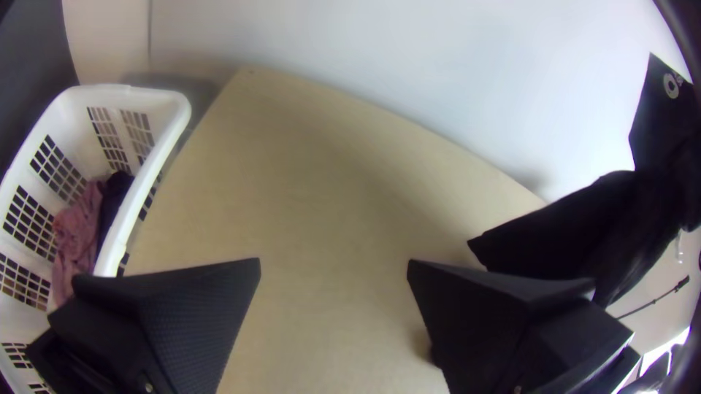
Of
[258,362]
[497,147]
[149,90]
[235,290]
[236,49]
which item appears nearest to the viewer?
[235,290]

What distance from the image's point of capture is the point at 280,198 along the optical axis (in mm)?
306

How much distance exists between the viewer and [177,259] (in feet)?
0.749

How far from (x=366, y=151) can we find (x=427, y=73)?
0.275 meters

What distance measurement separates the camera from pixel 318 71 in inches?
20.89

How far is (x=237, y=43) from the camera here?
47.7 cm

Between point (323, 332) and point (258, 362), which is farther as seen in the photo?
point (323, 332)

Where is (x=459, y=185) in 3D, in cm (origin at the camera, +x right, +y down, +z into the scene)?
(24.3, -3.1, 43.9)

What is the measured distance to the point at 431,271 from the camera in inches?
3.47

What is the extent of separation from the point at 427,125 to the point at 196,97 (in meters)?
0.662

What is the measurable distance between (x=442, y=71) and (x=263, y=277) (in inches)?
21.05

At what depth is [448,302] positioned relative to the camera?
2.93 inches

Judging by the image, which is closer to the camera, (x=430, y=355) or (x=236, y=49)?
(x=430, y=355)

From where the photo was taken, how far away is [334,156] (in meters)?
0.366

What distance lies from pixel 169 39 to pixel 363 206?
2.146 feet

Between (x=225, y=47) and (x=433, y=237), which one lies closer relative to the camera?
(x=433, y=237)

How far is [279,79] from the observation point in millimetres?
417

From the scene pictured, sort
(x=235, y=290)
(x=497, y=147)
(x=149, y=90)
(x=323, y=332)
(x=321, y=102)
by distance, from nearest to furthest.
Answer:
(x=235, y=290) → (x=323, y=332) → (x=149, y=90) → (x=321, y=102) → (x=497, y=147)

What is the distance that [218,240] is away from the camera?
0.836 ft

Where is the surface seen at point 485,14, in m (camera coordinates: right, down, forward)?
(0.301, -0.370, 0.324)

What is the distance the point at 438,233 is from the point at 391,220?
0.283ft

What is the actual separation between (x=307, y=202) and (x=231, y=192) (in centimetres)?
9.6

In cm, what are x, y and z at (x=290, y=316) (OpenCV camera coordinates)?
(-4.4, 12.0, 24.3)
